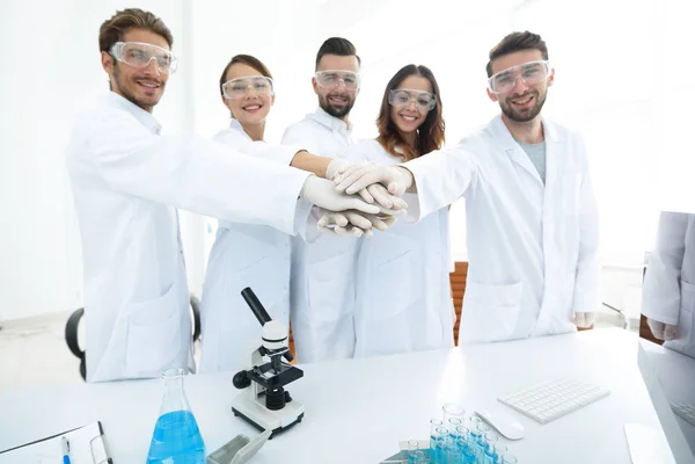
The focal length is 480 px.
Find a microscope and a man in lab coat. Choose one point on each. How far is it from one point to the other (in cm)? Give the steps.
Microscope: at (268, 377), depth ~ 97.0 cm
Man in lab coat: at (150, 201), depth ~ 130.8 cm
Difference across the image ~ 53.0 cm
Depth difference = 130.8 - 97.0 = 33.8 cm
Total distance = sqrt(difference across the image**2 + depth difference**2) = sqrt(53.0**2 + 33.8**2) = 62.9 cm
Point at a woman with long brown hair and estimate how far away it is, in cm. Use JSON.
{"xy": [404, 246], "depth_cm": 160.3}
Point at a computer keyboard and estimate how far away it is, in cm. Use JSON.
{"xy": [554, 398], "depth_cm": 109.3}
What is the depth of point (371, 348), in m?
1.605
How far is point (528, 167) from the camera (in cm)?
158.4
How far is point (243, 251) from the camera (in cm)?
151.4
